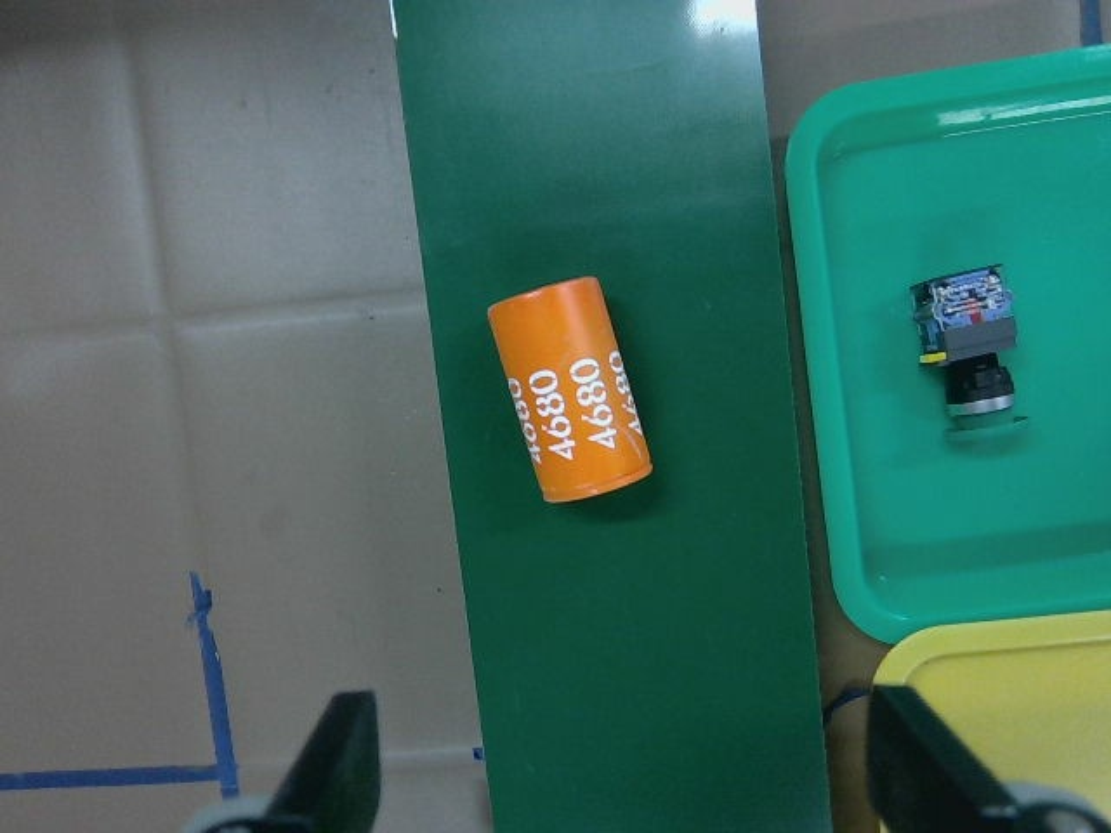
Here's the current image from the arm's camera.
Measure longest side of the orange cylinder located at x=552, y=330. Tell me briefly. Physically, the orange cylinder located at x=552, y=330 is about 0.081 meters in length.
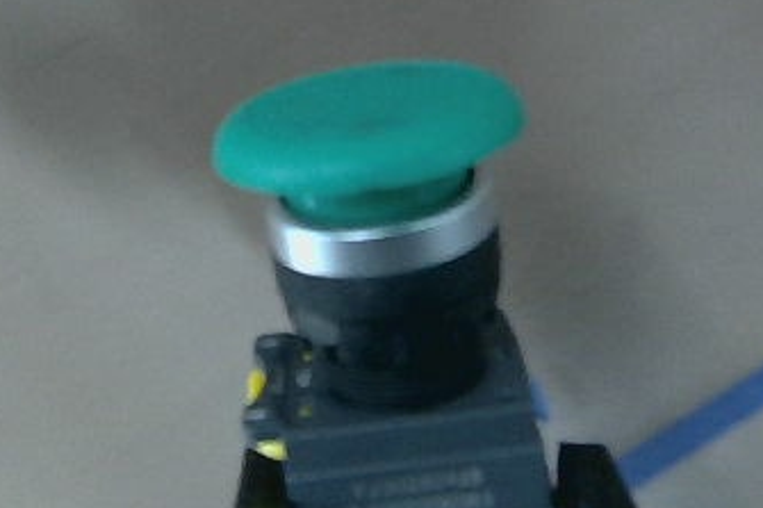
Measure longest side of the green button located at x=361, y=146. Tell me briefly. Physically, the green button located at x=361, y=146 is about 0.044 meters in length.
